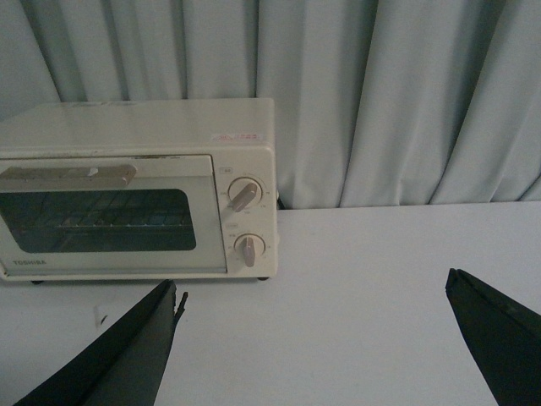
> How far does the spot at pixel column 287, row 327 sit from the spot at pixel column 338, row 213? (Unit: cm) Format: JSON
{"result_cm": 26.1}
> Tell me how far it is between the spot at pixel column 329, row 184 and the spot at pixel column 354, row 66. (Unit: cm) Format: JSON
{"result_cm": 19.4}
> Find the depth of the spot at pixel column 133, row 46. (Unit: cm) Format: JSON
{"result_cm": 46.1}
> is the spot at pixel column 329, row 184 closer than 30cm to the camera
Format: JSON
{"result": false}
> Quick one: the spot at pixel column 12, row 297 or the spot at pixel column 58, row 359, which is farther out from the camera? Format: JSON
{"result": "spot at pixel column 12, row 297"}
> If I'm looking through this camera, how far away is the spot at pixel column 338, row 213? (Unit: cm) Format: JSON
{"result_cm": 59.9}
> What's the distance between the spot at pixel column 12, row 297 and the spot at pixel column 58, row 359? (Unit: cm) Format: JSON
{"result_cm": 14.1}
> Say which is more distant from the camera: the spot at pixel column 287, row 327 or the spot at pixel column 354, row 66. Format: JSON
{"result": "spot at pixel column 354, row 66"}
